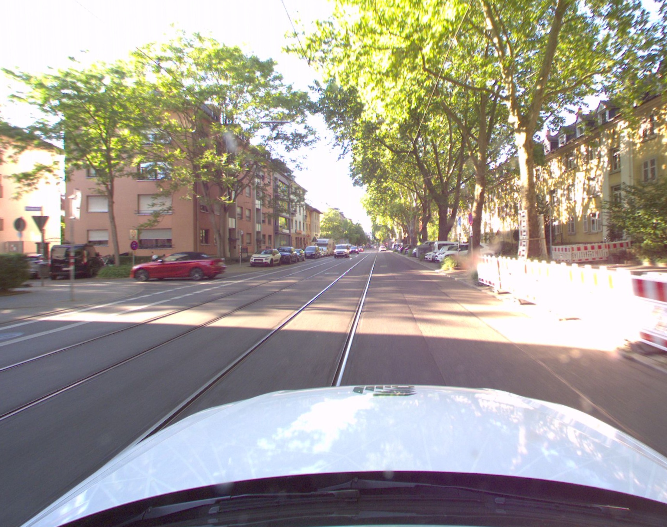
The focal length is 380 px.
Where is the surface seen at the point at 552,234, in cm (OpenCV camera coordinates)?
(1997, -255, 3205)

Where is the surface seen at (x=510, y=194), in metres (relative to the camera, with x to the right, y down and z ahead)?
(23.74, -9.05, 47.65)

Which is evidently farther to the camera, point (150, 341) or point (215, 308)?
point (215, 308)

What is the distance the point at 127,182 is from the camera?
3372 centimetres

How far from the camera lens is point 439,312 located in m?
8.32

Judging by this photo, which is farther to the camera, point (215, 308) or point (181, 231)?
point (181, 231)

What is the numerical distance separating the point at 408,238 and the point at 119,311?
2640 inches

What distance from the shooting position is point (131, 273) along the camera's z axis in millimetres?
25010

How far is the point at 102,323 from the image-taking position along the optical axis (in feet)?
28.4

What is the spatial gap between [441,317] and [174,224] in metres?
30.2

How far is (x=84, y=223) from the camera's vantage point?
34.3m

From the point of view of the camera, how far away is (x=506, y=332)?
6376 millimetres

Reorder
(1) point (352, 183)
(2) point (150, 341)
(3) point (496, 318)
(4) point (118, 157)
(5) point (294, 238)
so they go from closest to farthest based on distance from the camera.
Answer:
1. (2) point (150, 341)
2. (3) point (496, 318)
3. (4) point (118, 157)
4. (1) point (352, 183)
5. (5) point (294, 238)

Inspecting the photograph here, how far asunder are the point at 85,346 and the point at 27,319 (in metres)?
4.54

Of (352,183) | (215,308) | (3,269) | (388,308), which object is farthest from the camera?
(352,183)

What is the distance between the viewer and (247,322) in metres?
8.00

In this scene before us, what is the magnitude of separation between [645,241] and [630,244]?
4.91 ft

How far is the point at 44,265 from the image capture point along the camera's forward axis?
18035 millimetres

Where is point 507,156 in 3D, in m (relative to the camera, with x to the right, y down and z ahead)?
(9.99, -6.04, 20.33)

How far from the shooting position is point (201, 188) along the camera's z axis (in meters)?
34.7

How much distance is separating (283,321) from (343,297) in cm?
358

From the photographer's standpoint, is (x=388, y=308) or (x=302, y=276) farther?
(x=302, y=276)

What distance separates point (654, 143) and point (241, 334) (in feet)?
91.0
